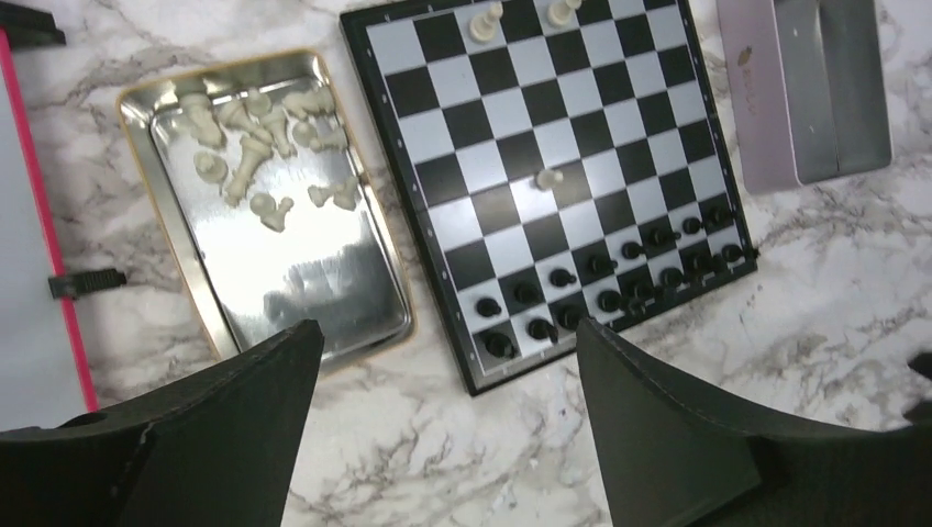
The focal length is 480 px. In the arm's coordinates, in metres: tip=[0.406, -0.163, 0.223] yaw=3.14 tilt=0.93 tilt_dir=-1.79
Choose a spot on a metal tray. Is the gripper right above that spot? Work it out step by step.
Metal tray: pixel (319, 273)
Where the gripper would land: (378, 302)
Gap right in the picture ≈ -0.040 m
Gap up in the picture ≈ 0.020 m
Picture right, in the arm's axes = (cos(yaw), sin(yaw)) = (cos(3.14), sin(3.14)) = (-1.000, 0.002)
Picture up, in the arm's axes = (-sin(yaw), cos(yaw)) = (-0.002, -1.000)
Move = gap right · picture right + gap up · picture up = -0.040 · (-1.000, 0.002) + 0.020 · (-0.002, -1.000) = (0.040, -0.020) m
Target = tip + move = (0.406, -0.163) + (0.040, -0.020) = (0.446, -0.183) m
Distance to move = √(0.040² + (-0.020)²) = 0.045 m
Lined up (within 0.02 m)? 0.045 ≥ 0.02, so no
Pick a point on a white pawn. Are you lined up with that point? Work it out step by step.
White pawn: pixel (484, 24)
Where the gripper would land: (378, 302)
Gap right in the picture ≈ 0.071 m
Gap up in the picture ≈ 0.199 m
Picture right, in the arm's axes = (cos(yaw), sin(yaw)) = (cos(3.14), sin(3.14)) = (-1.000, 0.002)
Picture up, in the arm's axes = (-sin(yaw), cos(yaw)) = (-0.002, -1.000)
Move = gap right · picture right + gap up · picture up = 0.071 · (-1.000, 0.002) + 0.199 · (-0.002, -1.000) = (-0.071, -0.199) m
Target = tip + move = (0.406, -0.163) + (-0.071, -0.199) = (0.335, -0.362) m
Distance to move = √((-0.071)² + (-0.199)²) = 0.211 m
Lined up (within 0.02 m)? 0.211 ≥ 0.02, so no
